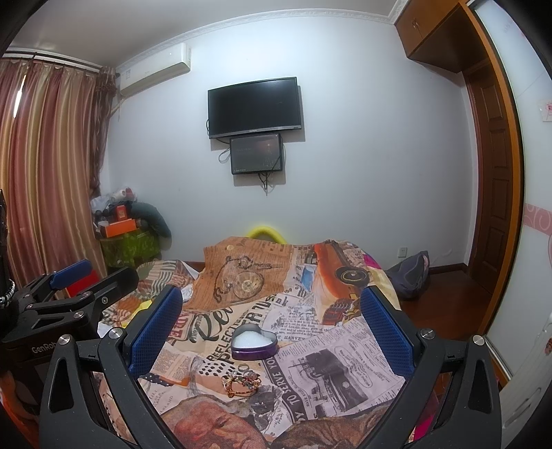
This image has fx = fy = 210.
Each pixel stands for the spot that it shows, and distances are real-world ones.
Between point (315, 87) and point (421, 292), the distance is 1.88 m.
The range from the camera to point (232, 83) is 1.46 m.
The range from the camera to point (315, 87) is 1.38 m.
Point (181, 246) sits 1.89 m from the camera.
Measured from the camera, point (421, 292) is 1.40 m away.
Seen from the camera, of point (105, 109) and point (347, 282) the further one is point (105, 109).
Point (440, 262) is at a depth of 1.56 m.
The Euclidean distance from point (347, 282) to point (232, 83) measures 1.69 m.
